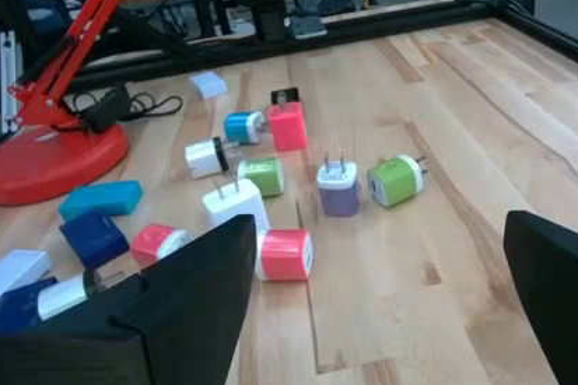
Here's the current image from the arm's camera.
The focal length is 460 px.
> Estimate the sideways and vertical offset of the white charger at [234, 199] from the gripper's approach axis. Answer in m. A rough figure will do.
It's 0.10 meters left and 0.09 meters down in the gripper's frame.
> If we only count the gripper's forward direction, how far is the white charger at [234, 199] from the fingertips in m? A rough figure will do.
0.21 meters.
